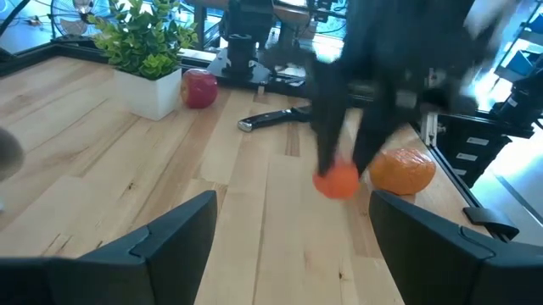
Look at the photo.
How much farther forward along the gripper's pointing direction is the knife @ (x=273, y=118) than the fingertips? About 35.2 cm, forward only.
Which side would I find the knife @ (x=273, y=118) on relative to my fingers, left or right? Confirmed: left.
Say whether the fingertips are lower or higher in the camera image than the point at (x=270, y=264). In the camera image, the fingertips appear higher than the point at (x=270, y=264).
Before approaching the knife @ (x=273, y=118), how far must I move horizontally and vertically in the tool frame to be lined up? Move 1.1 cm left and 4.2 cm down.
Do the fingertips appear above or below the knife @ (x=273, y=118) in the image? In the image, the fingertips are below the knife @ (x=273, y=118).
